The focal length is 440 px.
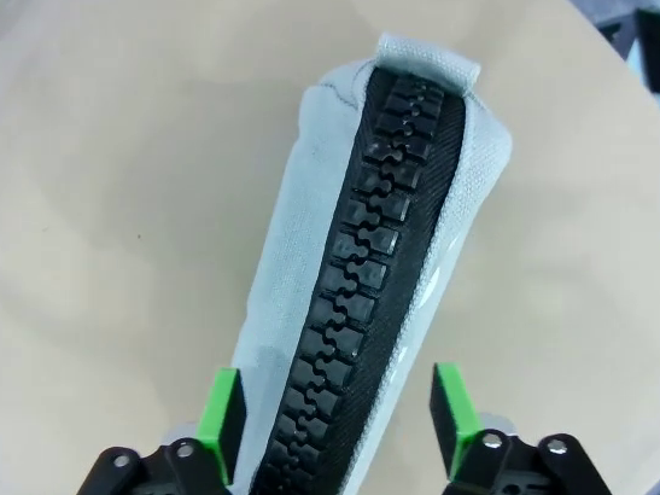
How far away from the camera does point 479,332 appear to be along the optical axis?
190 millimetres

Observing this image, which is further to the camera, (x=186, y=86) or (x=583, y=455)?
(x=186, y=86)

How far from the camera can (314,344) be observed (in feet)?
0.40

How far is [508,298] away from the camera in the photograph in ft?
0.61

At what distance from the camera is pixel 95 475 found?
0.286ft

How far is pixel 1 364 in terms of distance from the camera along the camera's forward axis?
216 millimetres

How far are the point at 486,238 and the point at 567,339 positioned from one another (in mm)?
67

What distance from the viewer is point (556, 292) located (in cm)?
18.4

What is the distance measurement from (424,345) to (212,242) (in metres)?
0.11

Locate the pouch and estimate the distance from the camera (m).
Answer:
[288, 275], 0.178 m

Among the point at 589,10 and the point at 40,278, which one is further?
the point at 589,10

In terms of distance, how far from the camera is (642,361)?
0.609ft

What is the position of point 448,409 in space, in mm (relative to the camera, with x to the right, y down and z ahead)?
(35, 48, 120)

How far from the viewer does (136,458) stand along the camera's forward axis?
9.5cm

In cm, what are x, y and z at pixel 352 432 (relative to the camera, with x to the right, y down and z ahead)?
(0.7, 5.3, 11.9)

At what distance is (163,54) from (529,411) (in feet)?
0.81

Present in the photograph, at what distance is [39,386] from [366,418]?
0.21 meters

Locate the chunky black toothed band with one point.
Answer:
(367, 265)
